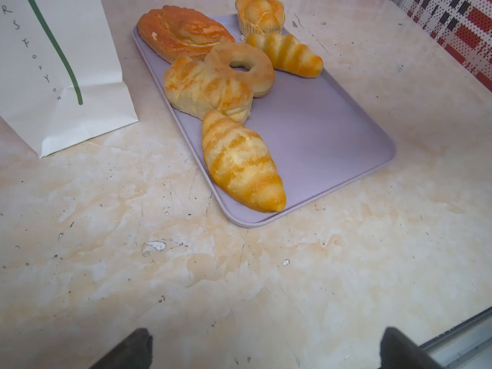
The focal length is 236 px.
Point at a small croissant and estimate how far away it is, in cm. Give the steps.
Location: (287, 55)
Edge pixels: (259, 34), (316, 76)
Span in the image = √((316 - 259)² + (76 - 34)²) = 71 px
Physical span ≈ 11.3 cm
Depth = focal length × physical span / span in the image = 236 × 11.3 / 71 = 37.6 cm
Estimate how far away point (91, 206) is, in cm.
23.0
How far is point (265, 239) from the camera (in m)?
0.25
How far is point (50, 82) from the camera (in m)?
0.20
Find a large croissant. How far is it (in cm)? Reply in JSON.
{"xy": [239, 164], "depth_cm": 23.7}
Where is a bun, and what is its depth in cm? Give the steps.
Location: (260, 14)
Edge pixels: (238, 18), (285, 18)
Span in the image = 285 - 238 = 47 px
Physical span ≈ 8.0 cm
Depth = focal length × physical span / span in the image = 236 × 8.0 / 47 = 40.2 cm
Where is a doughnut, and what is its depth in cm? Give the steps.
Location: (260, 82)
Edge pixels: (212, 48), (273, 83)
Span in the image = √((273 - 212)² + (83 - 48)²) = 70 px
Physical span ≈ 10.2 cm
Depth = focal length × physical span / span in the image = 236 × 10.2 / 70 = 34.4 cm
